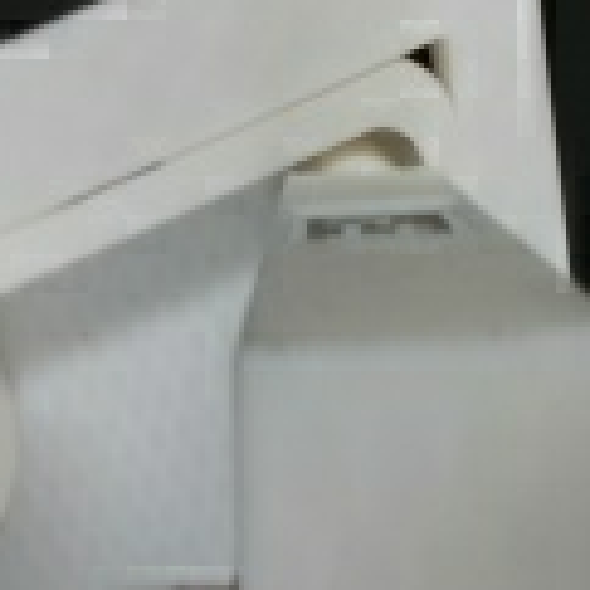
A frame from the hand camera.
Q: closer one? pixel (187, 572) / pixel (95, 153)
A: Looking at pixel (187, 572) and pixel (95, 153), what sits nearer the lens is pixel (95, 153).
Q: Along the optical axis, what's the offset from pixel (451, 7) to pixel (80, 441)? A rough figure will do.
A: Relative to pixel (451, 7), pixel (80, 441) is further back by 40 mm.
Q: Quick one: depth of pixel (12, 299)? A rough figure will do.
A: In this image, the depth of pixel (12, 299) is roughly 195 mm.
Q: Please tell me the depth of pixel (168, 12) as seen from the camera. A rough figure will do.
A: The depth of pixel (168, 12) is 162 mm.
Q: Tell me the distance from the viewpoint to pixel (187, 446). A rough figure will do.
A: The distance from the camera to pixel (187, 446) is 200 mm.
